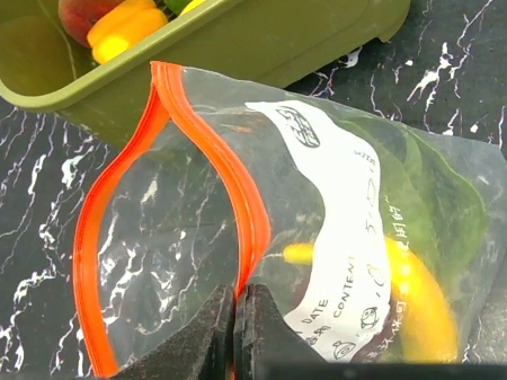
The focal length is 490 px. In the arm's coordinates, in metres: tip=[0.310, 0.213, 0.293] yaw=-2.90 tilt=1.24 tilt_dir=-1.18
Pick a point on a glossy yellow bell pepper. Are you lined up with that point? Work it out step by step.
Glossy yellow bell pepper: pixel (135, 18)
Going straight down, the gripper lands at: (386, 361)
Gap right in the image ≈ -0.199 m
Gap up in the image ≈ 0.331 m
Image right, in the arm's axes = (cos(yaw), sin(yaw)) = (cos(-2.90), sin(-2.90)) = (-0.971, -0.239)
Image up, in the arm's axes = (-sin(yaw), cos(yaw)) = (0.239, -0.971)
Move = gap right × image right + gap up × image up = -0.199 × (-0.971, -0.239) + 0.331 × (0.239, -0.971) = (0.272, -0.274) m
Goal = tip + move = (0.310, 0.213) + (0.272, -0.274) = (0.582, -0.061) m
Distance to move = √(0.272² + (-0.274)²) = 0.386 m
Lined up (within 0.02 m)? 0.386 ≥ 0.02, so no
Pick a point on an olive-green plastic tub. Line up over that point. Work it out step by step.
Olive-green plastic tub: pixel (298, 12)
Going straight down, the gripper lands at: (386, 361)
Gap right in the image ≈ -0.025 m
Gap up in the image ≈ 0.255 m
Image right, in the arm's axes = (cos(yaw), sin(yaw)) = (cos(-2.90), sin(-2.90)) = (-0.971, -0.239)
Image up, in the arm's axes = (-sin(yaw), cos(yaw)) = (0.239, -0.971)
Move = gap right × image right + gap up × image up = -0.025 × (-0.971, -0.239) + 0.255 × (0.239, -0.971) = (0.085, -0.242) m
Goal = tip + move = (0.310, 0.213) + (0.085, -0.242) = (0.395, -0.029) m
Distance to move = √(0.085² + (-0.242)²) = 0.256 m
Lined up to begin with (within 0.02 m)? 0.256 ≥ 0.02, so no
